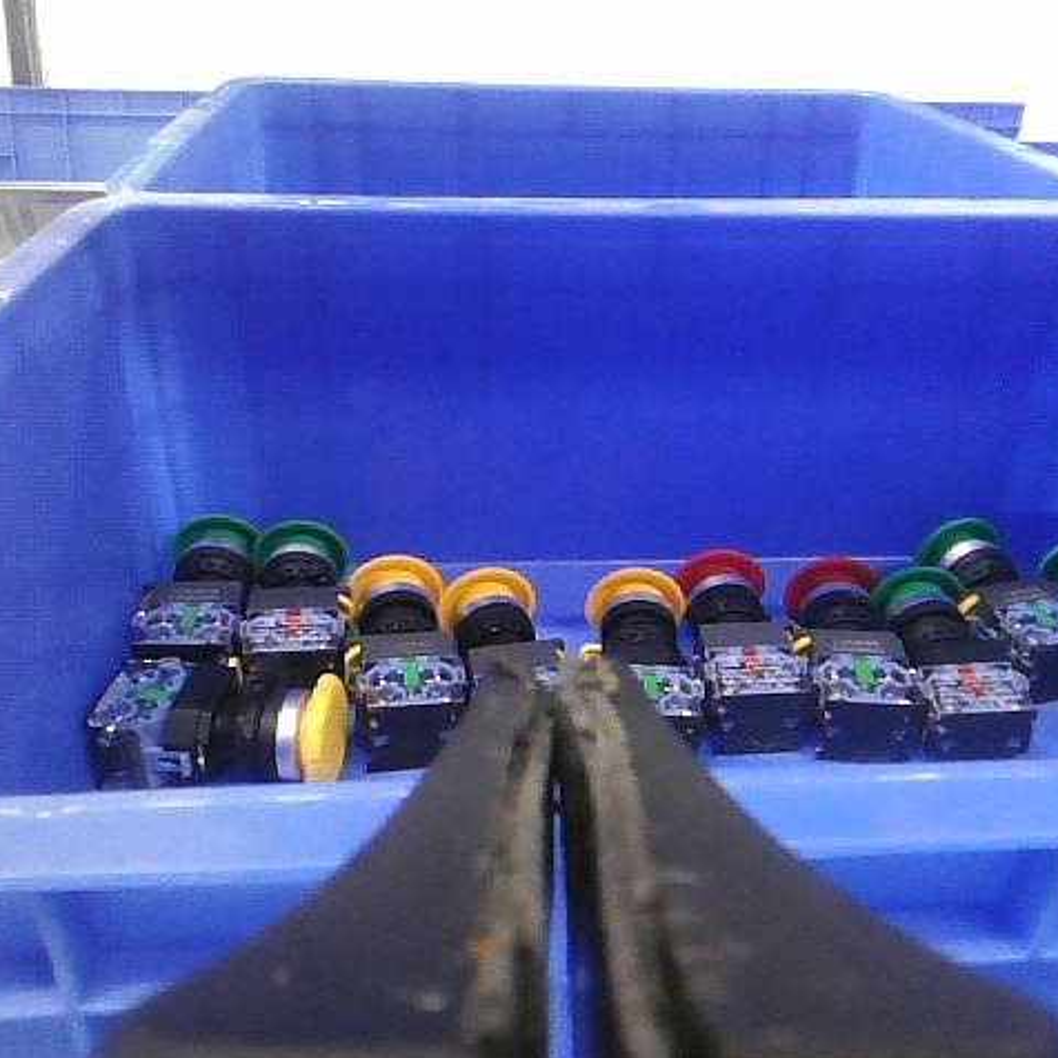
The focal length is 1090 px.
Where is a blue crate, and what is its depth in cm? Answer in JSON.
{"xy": [363, 138], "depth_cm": 70.0}
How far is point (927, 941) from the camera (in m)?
0.173
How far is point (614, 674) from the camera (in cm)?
10.9
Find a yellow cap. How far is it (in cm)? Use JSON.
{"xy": [634, 579], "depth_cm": 42.0}
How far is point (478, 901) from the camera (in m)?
0.069
